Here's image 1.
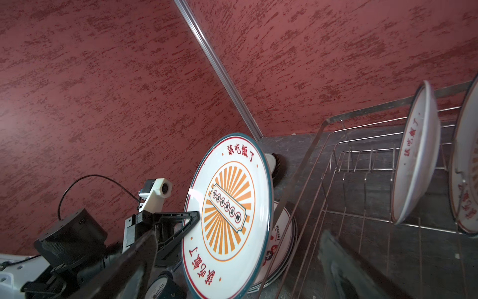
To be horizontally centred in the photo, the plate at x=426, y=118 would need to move left.
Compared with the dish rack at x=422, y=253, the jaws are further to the left in the image.
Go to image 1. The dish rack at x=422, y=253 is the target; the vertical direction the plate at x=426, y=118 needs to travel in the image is down.
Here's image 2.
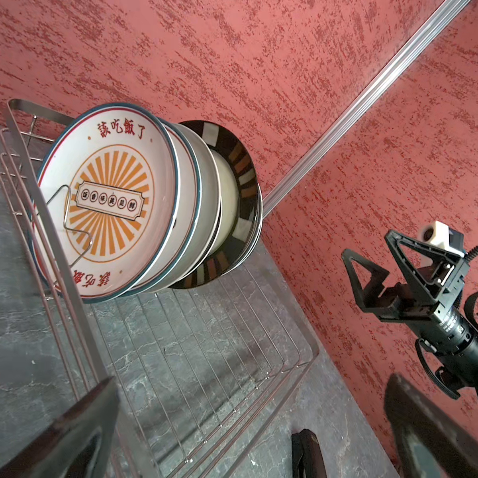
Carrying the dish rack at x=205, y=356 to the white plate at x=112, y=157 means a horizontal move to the left in the frame.
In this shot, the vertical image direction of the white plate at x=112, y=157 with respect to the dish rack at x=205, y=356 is up.
